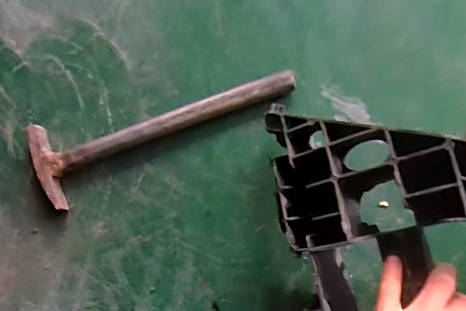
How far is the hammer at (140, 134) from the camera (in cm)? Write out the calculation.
Edges: (27, 142), (295, 86)
Physical size across the view ≈ 30.0 cm
Size in the image = √((295 − 27)² + (142 − 86)²) = 274 px
Focal length ≈ 430 px
Depth = focal length × physical size / size in the image = 430 × 30.0 / 274 = 47.1 cm
